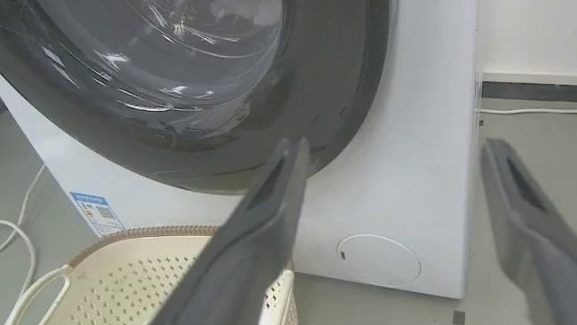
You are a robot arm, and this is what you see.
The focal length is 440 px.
1. Next, the distance between the surface at (157, 265) and the surface at (181, 209).
A. 8.1 centimetres B. 16.8 centimetres
A. 8.1 centimetres
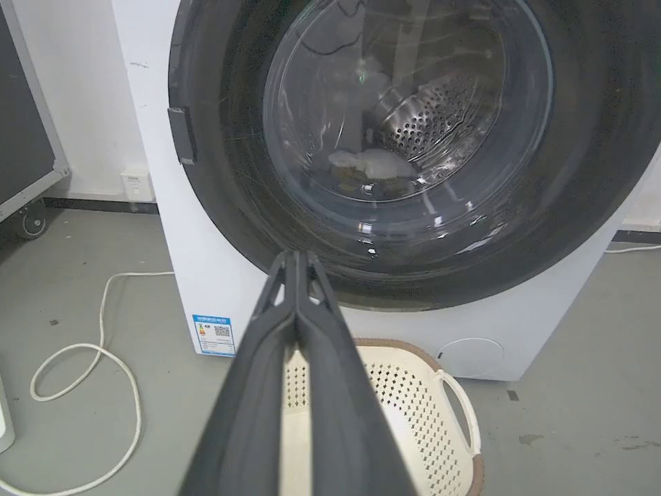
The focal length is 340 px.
2. Next, the distance between the surface at (259, 125) and the surface at (357, 24).
A. 14.8 centimetres B. 39.6 centimetres C. 64.7 centimetres D. 24.3 centimetres
A. 14.8 centimetres
